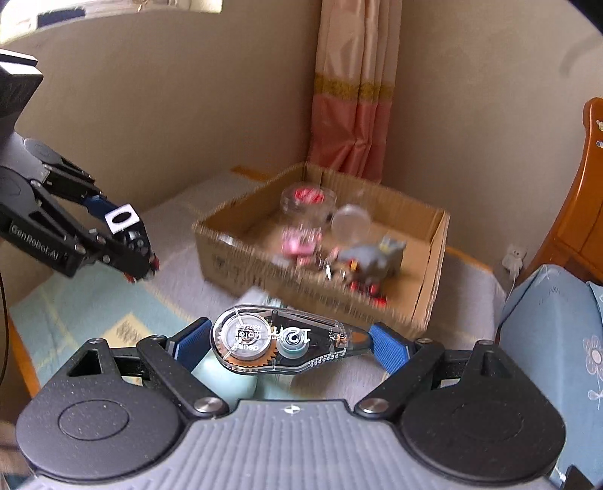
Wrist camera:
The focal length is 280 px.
Between the spot at (128, 217) and the spot at (184, 83), the object deeper in the scene is the spot at (184, 83).
Of the spot at (334, 185) and the spot at (319, 260), the more remote from the camera is the spot at (334, 185).
The direct distance between the spot at (383, 318) and the spot at (128, 217) works out to twenty-one centimetres.
The spot at (319, 260) and the spot at (116, 218) are twenty-four centimetres apart.
